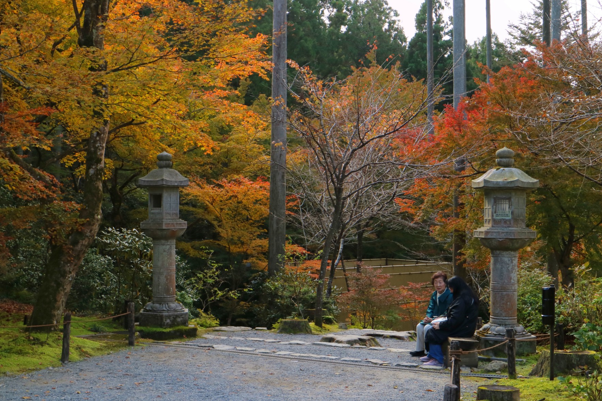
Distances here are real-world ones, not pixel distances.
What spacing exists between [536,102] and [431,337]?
16.0 ft

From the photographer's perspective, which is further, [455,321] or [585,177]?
[585,177]

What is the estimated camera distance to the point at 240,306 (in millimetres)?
17132

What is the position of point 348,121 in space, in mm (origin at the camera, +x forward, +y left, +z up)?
(12225, -973, 1622)

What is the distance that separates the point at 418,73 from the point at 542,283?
19680 mm

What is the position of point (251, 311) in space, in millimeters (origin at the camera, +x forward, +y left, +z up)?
(17644, 1479, -3315)

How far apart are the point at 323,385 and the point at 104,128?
558 centimetres

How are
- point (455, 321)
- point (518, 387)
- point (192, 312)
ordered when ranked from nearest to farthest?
point (518, 387)
point (455, 321)
point (192, 312)

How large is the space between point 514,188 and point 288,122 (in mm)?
5155

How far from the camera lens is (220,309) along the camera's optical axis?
694 inches

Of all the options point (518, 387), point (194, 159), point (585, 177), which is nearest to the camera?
point (518, 387)

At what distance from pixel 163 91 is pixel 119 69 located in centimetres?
88

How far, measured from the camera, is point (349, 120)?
44.0 ft

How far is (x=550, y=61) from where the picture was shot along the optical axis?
10516 millimetres

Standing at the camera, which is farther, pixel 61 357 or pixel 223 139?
pixel 223 139

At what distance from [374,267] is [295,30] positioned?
443 inches

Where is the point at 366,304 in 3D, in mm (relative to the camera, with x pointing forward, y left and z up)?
(16812, -1857, -2968)

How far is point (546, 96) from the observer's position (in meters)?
11.0

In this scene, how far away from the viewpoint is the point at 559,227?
10.9 meters

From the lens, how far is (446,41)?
29.2 m

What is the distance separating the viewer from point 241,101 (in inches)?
861

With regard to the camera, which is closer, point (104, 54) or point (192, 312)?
point (104, 54)

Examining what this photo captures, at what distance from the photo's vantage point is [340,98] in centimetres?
1507
